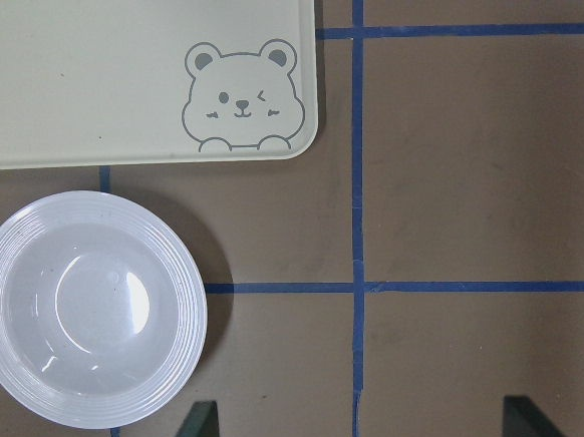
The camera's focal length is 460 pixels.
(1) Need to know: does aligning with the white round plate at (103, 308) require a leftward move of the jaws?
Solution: yes
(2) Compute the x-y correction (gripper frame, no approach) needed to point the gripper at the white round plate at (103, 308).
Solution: Go 228mm to the left and 35mm down.
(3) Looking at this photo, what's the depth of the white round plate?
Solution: It's roughly 453mm from the lens.
